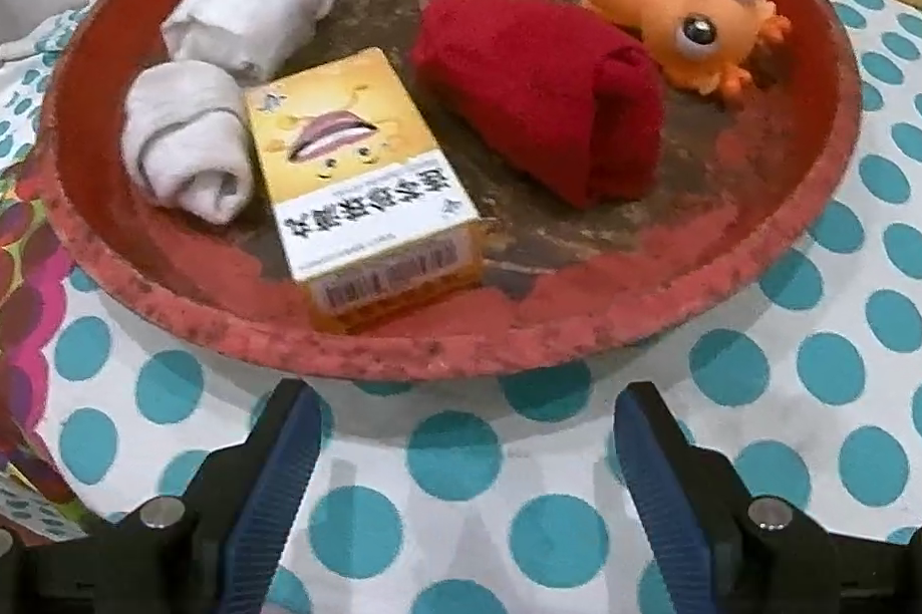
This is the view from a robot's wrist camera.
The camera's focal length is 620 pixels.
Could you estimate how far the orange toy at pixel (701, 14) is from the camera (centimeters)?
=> Approximately 20.6 centimeters.
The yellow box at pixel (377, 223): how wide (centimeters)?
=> Approximately 5.0 centimeters.
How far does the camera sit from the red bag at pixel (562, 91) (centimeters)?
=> Approximately 16.6 centimeters.
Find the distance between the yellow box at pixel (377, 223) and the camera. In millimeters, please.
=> Approximately 159 millimeters.
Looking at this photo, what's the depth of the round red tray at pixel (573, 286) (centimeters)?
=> Approximately 18.0 centimeters.
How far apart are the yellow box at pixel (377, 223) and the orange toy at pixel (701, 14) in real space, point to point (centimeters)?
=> Approximately 14.2 centimeters.
